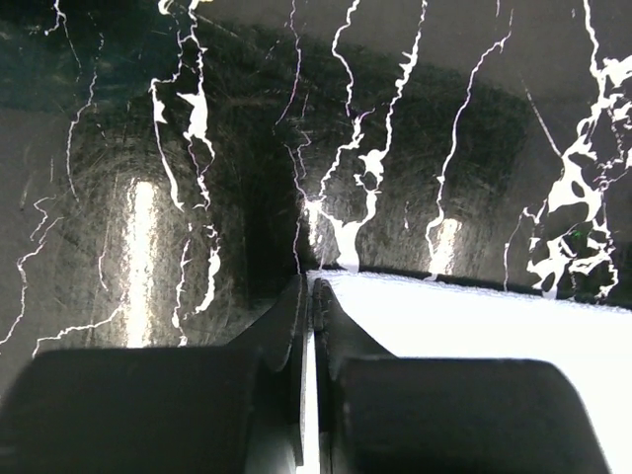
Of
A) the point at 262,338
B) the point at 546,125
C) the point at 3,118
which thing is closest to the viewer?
the point at 262,338

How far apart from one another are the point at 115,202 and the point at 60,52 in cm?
4.9

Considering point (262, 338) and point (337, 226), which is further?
point (337, 226)

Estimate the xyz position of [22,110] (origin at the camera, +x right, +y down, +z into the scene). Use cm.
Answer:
(-9.4, -4.2, 12.1)

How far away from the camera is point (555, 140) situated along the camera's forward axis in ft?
0.516

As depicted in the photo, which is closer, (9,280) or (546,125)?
(9,280)

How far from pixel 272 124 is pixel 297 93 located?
1.4 centimetres

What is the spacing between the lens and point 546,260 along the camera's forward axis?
0.564ft

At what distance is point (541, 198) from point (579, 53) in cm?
5.8

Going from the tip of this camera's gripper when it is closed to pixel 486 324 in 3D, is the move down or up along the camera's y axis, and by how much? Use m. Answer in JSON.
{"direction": "down", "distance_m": 0.019}

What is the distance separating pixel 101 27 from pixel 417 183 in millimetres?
120

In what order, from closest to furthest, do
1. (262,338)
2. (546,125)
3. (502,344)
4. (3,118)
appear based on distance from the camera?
(262,338) < (3,118) < (546,125) < (502,344)

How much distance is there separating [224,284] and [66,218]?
0.193 ft

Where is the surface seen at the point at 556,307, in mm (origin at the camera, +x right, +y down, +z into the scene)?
(112, 31, 178)

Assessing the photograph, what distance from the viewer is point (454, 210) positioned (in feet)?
0.516

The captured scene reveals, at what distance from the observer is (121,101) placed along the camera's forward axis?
0.412ft

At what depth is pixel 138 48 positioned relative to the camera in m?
0.122

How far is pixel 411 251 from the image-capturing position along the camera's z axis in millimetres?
159

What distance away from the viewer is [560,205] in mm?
166

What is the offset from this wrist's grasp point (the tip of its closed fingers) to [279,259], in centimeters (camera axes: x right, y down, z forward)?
(-1.3, -1.2, 0.0)

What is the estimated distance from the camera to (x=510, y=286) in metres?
0.172

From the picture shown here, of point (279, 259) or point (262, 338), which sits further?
point (279, 259)

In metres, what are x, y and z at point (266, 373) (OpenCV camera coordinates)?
(-0.006, 0.015, 0.042)

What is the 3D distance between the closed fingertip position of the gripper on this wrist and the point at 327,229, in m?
0.024

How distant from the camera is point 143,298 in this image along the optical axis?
0.144 metres

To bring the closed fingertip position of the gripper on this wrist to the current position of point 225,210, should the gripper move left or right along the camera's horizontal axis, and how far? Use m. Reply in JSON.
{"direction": "left", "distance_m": 0.032}

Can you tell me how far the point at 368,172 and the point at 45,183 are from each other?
0.369 feet
